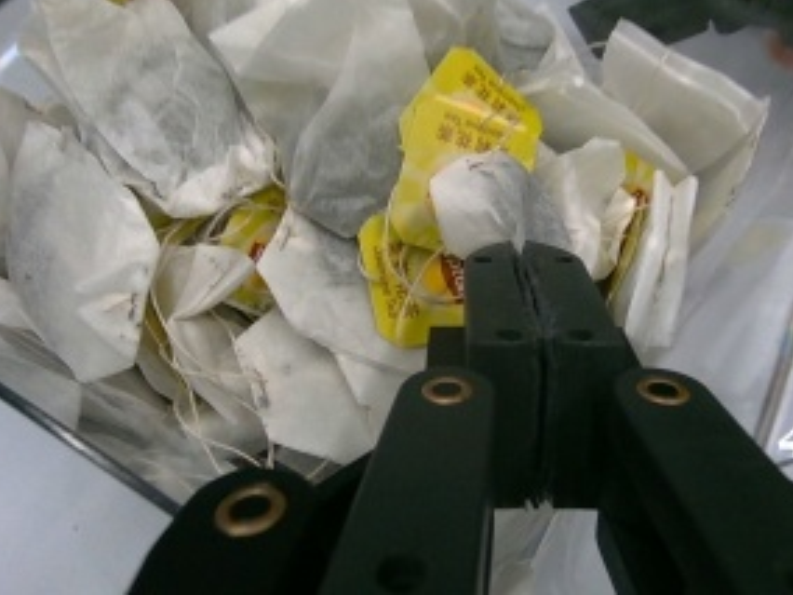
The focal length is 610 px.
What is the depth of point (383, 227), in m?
0.114
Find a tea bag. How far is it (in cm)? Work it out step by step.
Position in the image: (82, 247)
Edges: (73, 372), (89, 154)
Apparent size = √((89 − 73)² + (372 − 154)²) = 219 px
Physical size ≈ 4.3 cm
Distance from the camera = focal length × physical size ÷ apparent size = 610 × 4.3 ÷ 219 = 12.0 cm
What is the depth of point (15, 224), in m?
0.127
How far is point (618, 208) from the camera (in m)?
0.144
